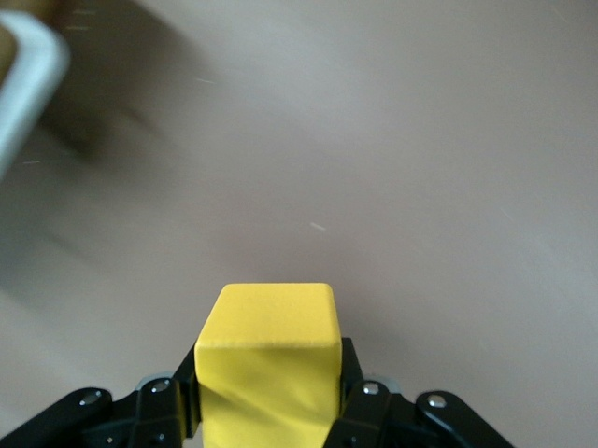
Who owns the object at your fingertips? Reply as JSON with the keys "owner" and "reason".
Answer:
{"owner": null, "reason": "I can't tell who owns it from the photo."}
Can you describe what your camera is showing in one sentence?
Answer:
A yellow block sits between two black gripper fingers above a plain greyish surface, with a blurry white-edged object in the top left corner.
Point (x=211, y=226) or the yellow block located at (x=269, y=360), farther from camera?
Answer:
Probably point (x=211, y=226).
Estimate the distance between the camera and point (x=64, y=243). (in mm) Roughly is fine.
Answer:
404 mm, roughly.
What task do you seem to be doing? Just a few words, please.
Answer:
Gripping or moving a block
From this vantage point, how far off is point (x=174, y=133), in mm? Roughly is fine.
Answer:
I'd estimate 375 mm.
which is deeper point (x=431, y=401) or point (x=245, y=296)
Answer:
The farther one is point (x=245, y=296).
